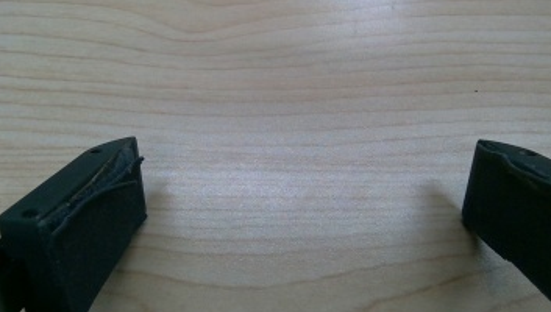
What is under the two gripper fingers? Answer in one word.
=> Table
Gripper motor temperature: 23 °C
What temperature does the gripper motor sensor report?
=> 23 °C
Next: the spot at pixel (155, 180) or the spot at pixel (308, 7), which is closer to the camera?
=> The spot at pixel (155, 180) sits closer.
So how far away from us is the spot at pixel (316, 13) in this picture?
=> 129 mm.
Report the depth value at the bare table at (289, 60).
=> It's roughly 121 mm from the lens.
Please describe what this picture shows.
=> The picture looks at a light wooden surface with nothing lying between the gripper's fingers. A dark finger reaches in from each side, and some light reflects off the surface.
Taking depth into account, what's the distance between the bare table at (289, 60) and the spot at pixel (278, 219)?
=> Estimated: 57 mm.
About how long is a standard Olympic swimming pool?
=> 50 metres
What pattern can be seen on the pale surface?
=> It has a wood grain pattern of wavy lines.
